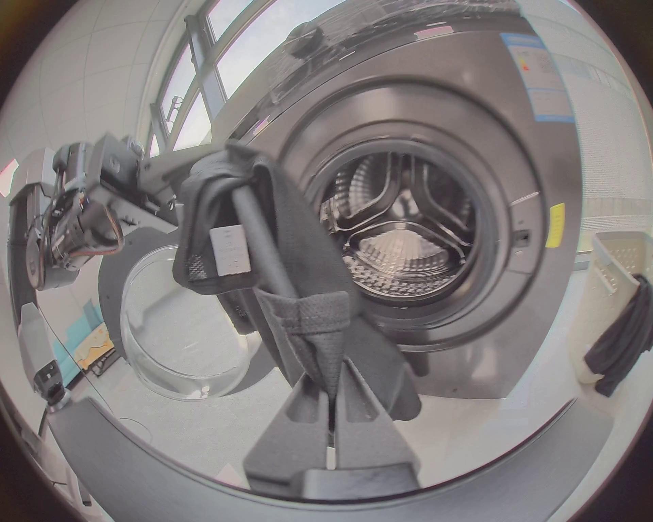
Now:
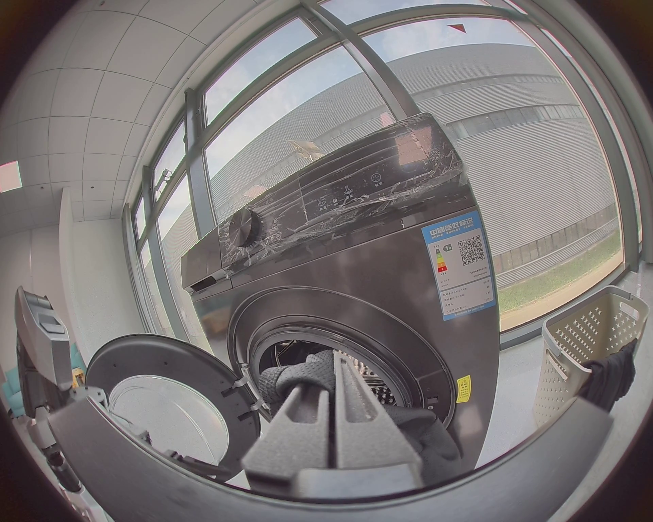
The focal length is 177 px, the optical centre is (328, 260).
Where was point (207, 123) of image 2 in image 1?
[215, 39]
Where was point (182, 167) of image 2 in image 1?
[194, 87]
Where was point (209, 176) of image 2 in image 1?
[225, 87]
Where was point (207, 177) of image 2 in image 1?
[223, 88]
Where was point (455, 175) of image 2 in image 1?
moved
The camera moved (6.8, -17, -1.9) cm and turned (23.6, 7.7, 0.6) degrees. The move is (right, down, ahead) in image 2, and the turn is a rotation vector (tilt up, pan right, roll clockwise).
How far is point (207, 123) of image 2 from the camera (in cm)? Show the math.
Same point in image 1: (215, 39)
Lens distortion: too large to triangulate
Estimated depth ≈ 119.4 cm
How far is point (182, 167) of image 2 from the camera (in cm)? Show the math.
Same point in image 1: (194, 87)
Lens distortion: too large to triangulate
Estimated depth ≈ 139.3 cm
